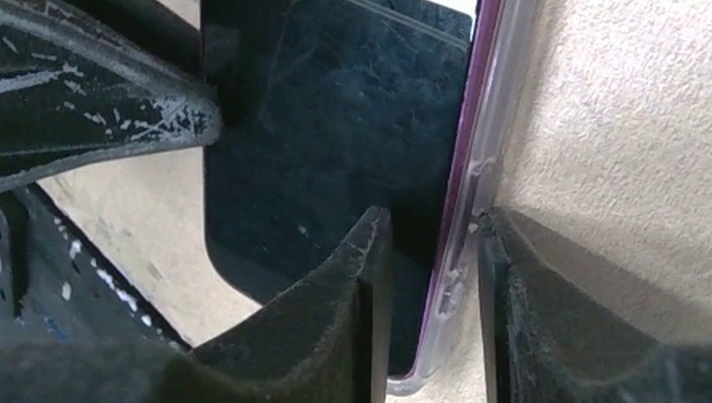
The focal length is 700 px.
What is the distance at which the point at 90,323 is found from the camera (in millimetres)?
327

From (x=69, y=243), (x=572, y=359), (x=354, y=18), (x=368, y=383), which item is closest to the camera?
(x=572, y=359)

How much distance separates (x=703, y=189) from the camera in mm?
115

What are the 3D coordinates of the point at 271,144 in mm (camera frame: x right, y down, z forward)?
(-20, -14, 168)

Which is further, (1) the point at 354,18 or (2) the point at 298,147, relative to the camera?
(2) the point at 298,147

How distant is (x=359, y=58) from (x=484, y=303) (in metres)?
0.054

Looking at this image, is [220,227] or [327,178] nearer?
[327,178]

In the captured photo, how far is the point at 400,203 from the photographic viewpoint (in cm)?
14.7

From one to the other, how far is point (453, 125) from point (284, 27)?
46mm

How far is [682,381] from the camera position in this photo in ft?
0.111

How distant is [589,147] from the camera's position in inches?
5.02

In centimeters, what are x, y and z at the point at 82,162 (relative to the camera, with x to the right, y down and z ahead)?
(-5.9, -0.9, 15.9)

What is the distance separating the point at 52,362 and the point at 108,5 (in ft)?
0.458

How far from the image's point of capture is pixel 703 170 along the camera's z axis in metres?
0.113

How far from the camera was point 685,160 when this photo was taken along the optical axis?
115 millimetres

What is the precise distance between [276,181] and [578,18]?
3.27 inches

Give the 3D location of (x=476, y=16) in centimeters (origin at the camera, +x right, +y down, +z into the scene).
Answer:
(2.1, -3.3, 11.9)

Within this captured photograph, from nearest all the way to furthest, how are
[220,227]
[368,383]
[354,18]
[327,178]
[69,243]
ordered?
[368,383]
[354,18]
[327,178]
[220,227]
[69,243]

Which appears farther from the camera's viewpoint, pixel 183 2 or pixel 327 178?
pixel 183 2

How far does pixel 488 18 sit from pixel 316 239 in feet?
0.238

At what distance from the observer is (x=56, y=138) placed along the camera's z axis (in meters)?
0.155

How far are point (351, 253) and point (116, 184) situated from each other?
18.2 cm

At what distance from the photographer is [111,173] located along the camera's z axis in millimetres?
273
